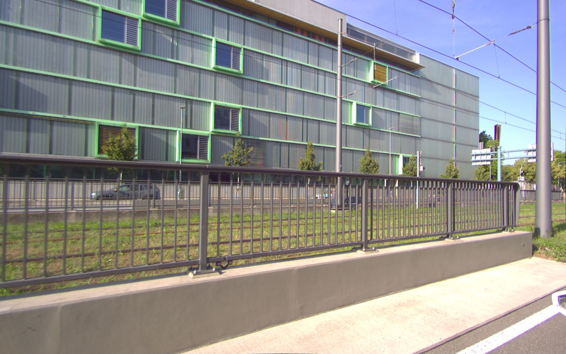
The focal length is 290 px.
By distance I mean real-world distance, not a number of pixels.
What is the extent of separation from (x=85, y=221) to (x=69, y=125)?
23.9 meters

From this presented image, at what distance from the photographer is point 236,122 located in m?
35.6

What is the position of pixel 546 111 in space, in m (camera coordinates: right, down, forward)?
(7.15, -1.78, 7.95)

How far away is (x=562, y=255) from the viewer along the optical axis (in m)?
5.83

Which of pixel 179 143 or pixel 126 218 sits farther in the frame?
pixel 179 143

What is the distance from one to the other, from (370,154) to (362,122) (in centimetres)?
540

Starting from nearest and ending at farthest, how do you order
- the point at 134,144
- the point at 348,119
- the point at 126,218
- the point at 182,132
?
1. the point at 126,218
2. the point at 134,144
3. the point at 182,132
4. the point at 348,119

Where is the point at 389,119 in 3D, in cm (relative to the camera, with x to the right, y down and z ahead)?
(1827, -1000, 5066)

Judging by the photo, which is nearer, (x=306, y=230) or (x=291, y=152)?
(x=306, y=230)

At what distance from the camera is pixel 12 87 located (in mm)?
25243

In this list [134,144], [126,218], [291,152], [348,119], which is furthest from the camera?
[348,119]

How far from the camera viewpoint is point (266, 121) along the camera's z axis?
125ft

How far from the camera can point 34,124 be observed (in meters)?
25.9

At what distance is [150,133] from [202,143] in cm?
533

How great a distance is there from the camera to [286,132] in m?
39.7

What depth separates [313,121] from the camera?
138 ft

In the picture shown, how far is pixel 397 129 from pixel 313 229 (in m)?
48.2

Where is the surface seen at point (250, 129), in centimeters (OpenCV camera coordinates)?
(-446, -600, 3696)

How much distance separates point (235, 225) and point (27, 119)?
1107 inches

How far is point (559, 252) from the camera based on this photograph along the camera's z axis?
602 cm

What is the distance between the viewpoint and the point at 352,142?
1810 inches

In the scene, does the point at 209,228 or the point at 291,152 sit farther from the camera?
the point at 291,152

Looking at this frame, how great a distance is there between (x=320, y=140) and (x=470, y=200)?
124ft
